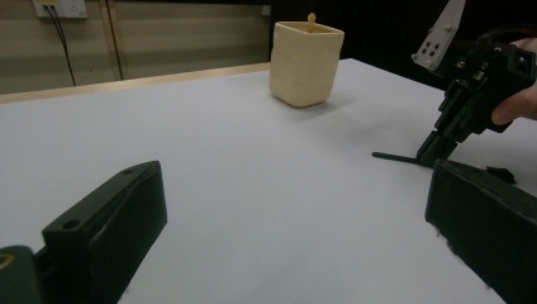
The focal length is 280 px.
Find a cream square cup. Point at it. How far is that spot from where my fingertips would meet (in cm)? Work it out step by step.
Where the fingertips would meet: at (292, 170), depth ≈ 11.4 cm
Cream square cup: at (304, 58), depth ≈ 37.3 cm
Ahead = object depth − fingertip depth = 37.3 − 11.4 = 25.9 cm
Right of the fingertips ≈ 3.9 cm
Down from the fingertips ≈ -13.4 cm
Straight-line distance = √(ahead² + right² + down²) = √(25.9² + 3.9² + (-13.4)²) = 29.4 cm
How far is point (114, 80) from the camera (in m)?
1.376
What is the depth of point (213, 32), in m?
1.597
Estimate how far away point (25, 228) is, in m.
0.197
